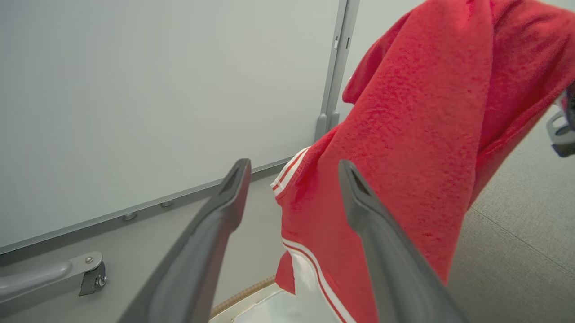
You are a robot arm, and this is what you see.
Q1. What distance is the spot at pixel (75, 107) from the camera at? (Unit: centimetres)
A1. That's 40.6 cm.

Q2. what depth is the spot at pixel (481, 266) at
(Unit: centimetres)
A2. The spot at pixel (481, 266) sits about 31.8 cm away.

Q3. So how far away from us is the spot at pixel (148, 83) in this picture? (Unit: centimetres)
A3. Its depth is about 46.3 cm.

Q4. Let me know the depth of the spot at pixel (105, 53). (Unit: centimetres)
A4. Depth: 39.4 cm.

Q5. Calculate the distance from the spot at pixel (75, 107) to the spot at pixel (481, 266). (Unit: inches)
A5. About 30.1 in, straight-line.

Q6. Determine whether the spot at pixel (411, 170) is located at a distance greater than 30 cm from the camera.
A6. No

